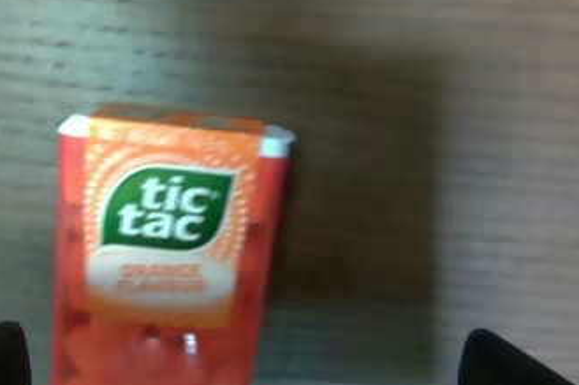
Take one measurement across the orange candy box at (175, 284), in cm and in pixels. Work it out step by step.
Actual size ≈ 3.7 cm
Edges: (57, 271), (263, 294)
Size in the image = √((263 - 57)² + (294 - 271)²) = 207 px
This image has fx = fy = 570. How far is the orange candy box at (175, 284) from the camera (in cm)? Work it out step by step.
Distance = focal length · actual size / size in the image = 570 · 3.7 / 207 = 10.2 cm
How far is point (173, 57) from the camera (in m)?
0.10
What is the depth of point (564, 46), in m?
0.10
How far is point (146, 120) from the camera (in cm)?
9.5
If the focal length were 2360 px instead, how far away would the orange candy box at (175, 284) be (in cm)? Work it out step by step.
Distance = focal length · actual size / size in the image = 2360 · 3.7 / 207 = 42.2 cm
